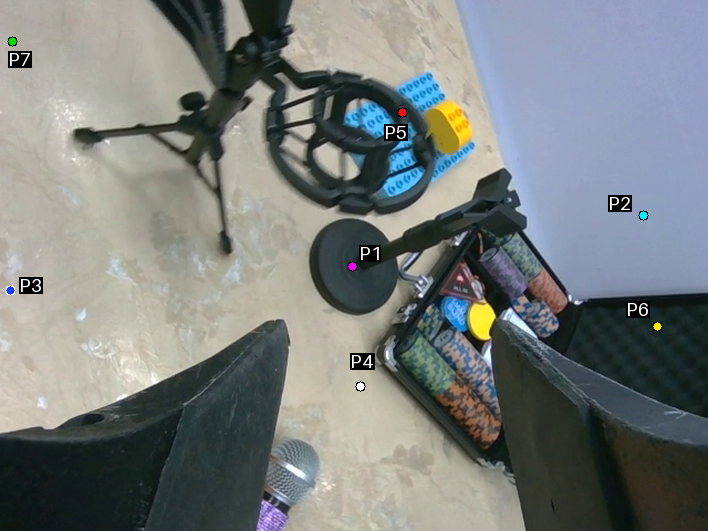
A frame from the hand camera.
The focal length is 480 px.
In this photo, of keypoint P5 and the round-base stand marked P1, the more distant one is the round-base stand marked P1.
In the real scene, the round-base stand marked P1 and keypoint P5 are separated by 27.7cm, point to point.
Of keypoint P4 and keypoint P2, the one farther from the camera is keypoint P2.
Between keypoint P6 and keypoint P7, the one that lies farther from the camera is keypoint P6.
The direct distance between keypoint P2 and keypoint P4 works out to 44.1cm.
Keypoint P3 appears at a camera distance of 38.6cm.
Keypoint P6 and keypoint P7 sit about 74.1cm from each other.
